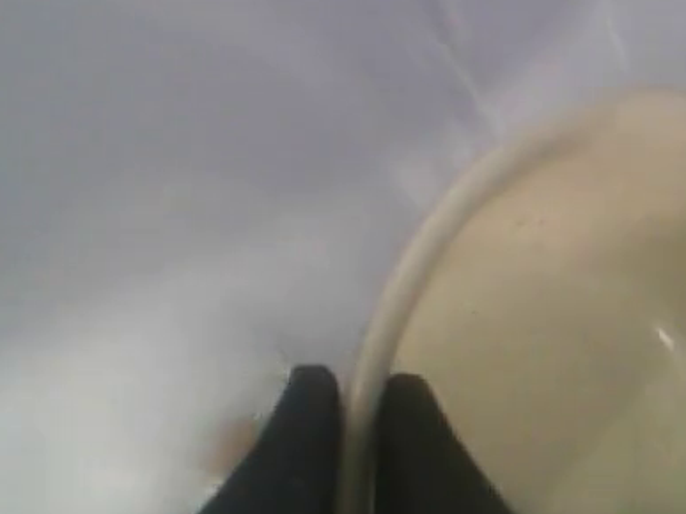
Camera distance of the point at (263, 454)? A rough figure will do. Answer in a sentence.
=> It's about 9 centimetres away.
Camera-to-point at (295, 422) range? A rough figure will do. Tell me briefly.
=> Approximately 10 centimetres.
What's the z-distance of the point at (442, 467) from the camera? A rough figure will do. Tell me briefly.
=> Around 9 centimetres.
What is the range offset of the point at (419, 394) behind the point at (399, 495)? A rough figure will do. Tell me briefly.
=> Estimated 2 centimetres.
